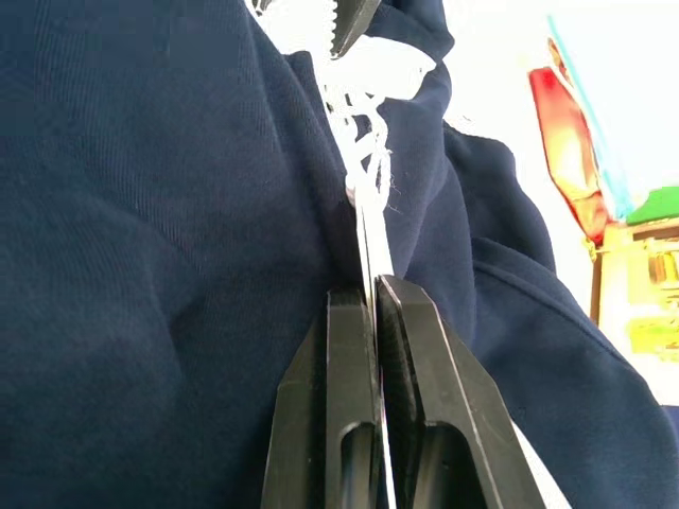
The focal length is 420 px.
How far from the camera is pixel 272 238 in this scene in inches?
3.64

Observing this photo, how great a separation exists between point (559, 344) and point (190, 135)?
15.4 cm

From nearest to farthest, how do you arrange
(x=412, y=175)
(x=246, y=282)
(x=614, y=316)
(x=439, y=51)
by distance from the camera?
1. (x=246, y=282)
2. (x=412, y=175)
3. (x=439, y=51)
4. (x=614, y=316)

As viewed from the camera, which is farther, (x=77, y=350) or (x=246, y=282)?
(x=246, y=282)

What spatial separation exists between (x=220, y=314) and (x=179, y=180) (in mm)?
29

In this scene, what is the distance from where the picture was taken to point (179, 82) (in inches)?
3.41

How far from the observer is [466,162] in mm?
224

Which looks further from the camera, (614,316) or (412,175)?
(614,316)

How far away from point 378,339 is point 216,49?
0.073 m

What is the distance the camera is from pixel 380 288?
0.094 m

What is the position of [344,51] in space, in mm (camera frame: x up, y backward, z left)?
(71, -145, -3)

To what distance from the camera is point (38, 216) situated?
66 millimetres

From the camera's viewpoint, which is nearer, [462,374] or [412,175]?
[462,374]

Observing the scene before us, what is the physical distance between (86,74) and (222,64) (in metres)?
0.028

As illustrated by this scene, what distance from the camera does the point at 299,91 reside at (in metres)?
0.107

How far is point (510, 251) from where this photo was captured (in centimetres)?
19.2

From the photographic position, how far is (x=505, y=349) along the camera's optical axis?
0.546 ft

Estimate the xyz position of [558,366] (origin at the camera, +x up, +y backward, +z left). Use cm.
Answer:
(-4.3, -15.9, -8.6)

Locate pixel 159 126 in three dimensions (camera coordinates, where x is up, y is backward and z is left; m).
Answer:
(0.026, -0.084, 0.035)

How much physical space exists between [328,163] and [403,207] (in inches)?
1.09

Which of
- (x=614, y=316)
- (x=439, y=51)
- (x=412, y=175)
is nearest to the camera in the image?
(x=412, y=175)

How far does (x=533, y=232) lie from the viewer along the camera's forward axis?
0.198 meters

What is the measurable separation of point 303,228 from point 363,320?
30 mm
